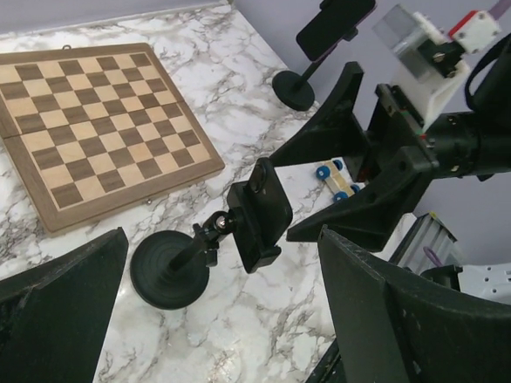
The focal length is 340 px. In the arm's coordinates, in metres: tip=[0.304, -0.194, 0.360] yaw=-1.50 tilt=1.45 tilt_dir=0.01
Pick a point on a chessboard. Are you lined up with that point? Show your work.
Chessboard: at (103, 136)
Spot straight below the gripper: (112, 348)
Offset right in the picture ≈ -0.069 m
Offset up in the picture ≈ 0.283 m
Picture right, in the arm's axes = (cos(yaw), sin(yaw)) = (cos(-1.50), sin(-1.50)) = (0.071, -0.997)
Picture up, in the arm's axes = (-sin(yaw), cos(yaw)) = (0.997, 0.071)
Move = offset right × picture right + offset up × picture up = -0.069 × (0.071, -0.997) + 0.283 × (0.997, 0.071) = (0.277, 0.089) m
Target = tip + move = (0.304, -0.194) + (0.277, 0.089) = (0.581, -0.105) m
Length of the move = √(0.277² + 0.089²) = 0.291 m
Lined up (within 0.02 m)? 0.291 ≥ 0.02, so no
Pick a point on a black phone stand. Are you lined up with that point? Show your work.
Black phone stand: at (173, 261)
Spot straight below the gripper: (112, 348)
Offset right in the picture ≈ 0.055 m
Offset up in the picture ≈ 0.107 m
Picture right, in the arm's axes = (cos(yaw), sin(yaw)) = (cos(-1.50), sin(-1.50)) = (0.071, -0.997)
Picture up, in the arm's axes = (-sin(yaw), cos(yaw)) = (0.997, 0.071)
Move = offset right × picture right + offset up × picture up = 0.055 × (0.071, -0.997) + 0.107 × (0.997, 0.071) = (0.111, -0.047) m
Target = tip + move = (0.304, -0.194) + (0.111, -0.047) = (0.415, -0.241) m
Length of the move = √(0.111² + (-0.047)²) = 0.121 m
Lined up (within 0.02 m)? 0.121 ≥ 0.02, so no
